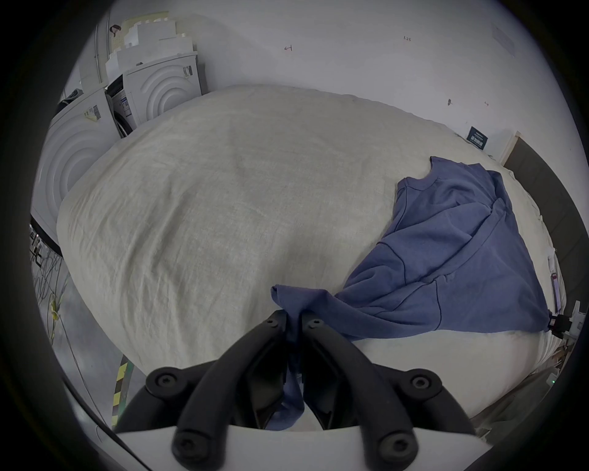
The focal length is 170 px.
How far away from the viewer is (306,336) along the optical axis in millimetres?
78

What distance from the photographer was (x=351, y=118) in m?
0.376

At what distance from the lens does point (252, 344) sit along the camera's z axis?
69 mm

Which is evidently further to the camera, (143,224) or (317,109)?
(317,109)

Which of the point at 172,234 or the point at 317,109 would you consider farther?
the point at 317,109

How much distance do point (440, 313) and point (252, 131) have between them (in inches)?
16.02

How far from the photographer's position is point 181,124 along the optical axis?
0.371 m

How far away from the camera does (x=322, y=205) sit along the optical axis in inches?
7.62

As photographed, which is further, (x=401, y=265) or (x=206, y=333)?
(x=401, y=265)

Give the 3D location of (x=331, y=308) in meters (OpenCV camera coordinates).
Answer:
(0.026, 0.051, 0.115)

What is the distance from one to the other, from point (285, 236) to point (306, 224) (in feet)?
0.083

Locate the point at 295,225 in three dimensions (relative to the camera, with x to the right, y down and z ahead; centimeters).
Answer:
(0.0, -1.1, 17.6)

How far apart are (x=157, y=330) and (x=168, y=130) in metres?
0.522

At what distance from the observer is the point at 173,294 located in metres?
0.129

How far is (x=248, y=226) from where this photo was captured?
0.570 feet

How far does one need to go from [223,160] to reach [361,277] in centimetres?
25.2

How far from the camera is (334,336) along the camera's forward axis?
7.5cm

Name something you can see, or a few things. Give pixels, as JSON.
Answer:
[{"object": "shirt", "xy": [452, 249]}]
